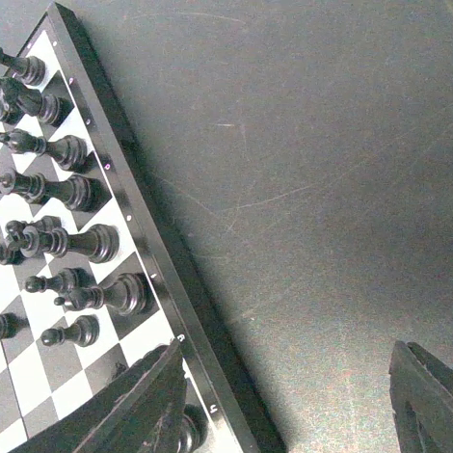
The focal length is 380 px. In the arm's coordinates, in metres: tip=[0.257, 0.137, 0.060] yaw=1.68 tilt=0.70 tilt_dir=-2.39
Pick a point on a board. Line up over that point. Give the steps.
Board: at (28, 385)
Going straight down, the gripper lands at: (351, 330)
Offset right in the image ≈ -0.185 m
Offset up in the image ≈ -0.042 m
Image right, in the arm's axes = (cos(yaw), sin(yaw)) = (cos(1.68), sin(1.68)) = (-0.109, 0.994)
Image up, in the arm's axes = (-sin(yaw), cos(yaw)) = (-0.994, -0.109)
Move = offset right × image right + offset up × image up = -0.185 × (-0.109, 0.994) + (-0.042) × (-0.994, -0.109) = (0.062, -0.179) m
Goal = tip + move = (0.257, 0.137) + (0.062, -0.179) = (0.319, -0.042) m
Length of the move = √(0.062² + (-0.179)²) = 0.189 m
Lined up to begin with (within 0.02 m)? 0.189 ≥ 0.02, so no
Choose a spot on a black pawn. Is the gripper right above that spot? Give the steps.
Black pawn: at (82, 333)
Going straight down, the gripper lands at: (351, 330)
Offset right in the image ≈ -0.128 m
Offset up in the image ≈ -0.007 m
Image right, in the arm's axes = (cos(yaw), sin(yaw)) = (cos(1.68), sin(1.68)) = (-0.109, 0.994)
Image up, in the arm's axes = (-sin(yaw), cos(yaw)) = (-0.994, -0.109)
Move = offset right × image right + offset up × image up = -0.128 × (-0.109, 0.994) + (-0.007) × (-0.994, -0.109) = (0.021, -0.126) m
Goal = tip + move = (0.257, 0.137) + (0.021, -0.126) = (0.278, 0.011) m
Length of the move = √(0.021² + (-0.126)²) = 0.128 m
Lined up (within 0.02 m)? 0.128 ≥ 0.02, so no
